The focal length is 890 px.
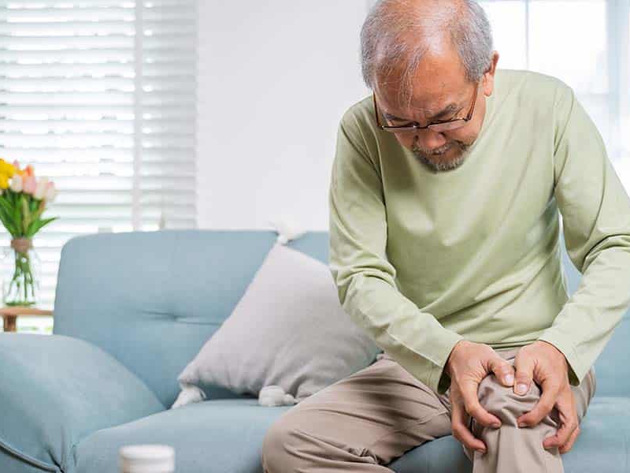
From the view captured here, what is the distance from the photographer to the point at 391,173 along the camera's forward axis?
5.62 feet

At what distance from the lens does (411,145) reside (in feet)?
5.08

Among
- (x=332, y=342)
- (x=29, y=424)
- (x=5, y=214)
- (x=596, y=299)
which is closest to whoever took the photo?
(x=596, y=299)

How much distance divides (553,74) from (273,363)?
1666 millimetres

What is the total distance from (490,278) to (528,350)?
31 cm

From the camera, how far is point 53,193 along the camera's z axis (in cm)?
312

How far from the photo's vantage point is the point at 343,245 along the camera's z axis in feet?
5.58

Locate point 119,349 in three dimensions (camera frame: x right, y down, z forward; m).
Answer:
(-0.53, 0.31, 2.44)

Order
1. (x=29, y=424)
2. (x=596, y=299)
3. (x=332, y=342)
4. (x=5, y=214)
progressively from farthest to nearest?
1. (x=5, y=214)
2. (x=332, y=342)
3. (x=29, y=424)
4. (x=596, y=299)

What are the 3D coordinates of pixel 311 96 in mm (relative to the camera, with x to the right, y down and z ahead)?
(-13, -513, 3278)

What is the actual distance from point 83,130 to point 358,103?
1987 millimetres

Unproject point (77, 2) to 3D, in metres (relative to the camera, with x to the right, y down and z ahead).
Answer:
(-0.94, -0.92, 3.57)

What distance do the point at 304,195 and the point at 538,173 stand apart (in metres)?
1.65

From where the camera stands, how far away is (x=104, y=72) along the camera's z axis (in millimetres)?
3545

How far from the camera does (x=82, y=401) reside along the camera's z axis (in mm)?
1925

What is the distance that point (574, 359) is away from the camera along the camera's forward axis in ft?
4.57

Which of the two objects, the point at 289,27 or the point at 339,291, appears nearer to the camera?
the point at 339,291

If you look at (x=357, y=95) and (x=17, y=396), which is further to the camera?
(x=357, y=95)

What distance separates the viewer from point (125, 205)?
3499 millimetres

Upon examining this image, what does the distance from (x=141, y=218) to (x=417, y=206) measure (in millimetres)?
1978

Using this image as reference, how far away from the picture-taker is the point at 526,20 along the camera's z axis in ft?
10.7

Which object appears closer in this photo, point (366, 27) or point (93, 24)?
point (366, 27)

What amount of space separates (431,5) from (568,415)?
0.69 m
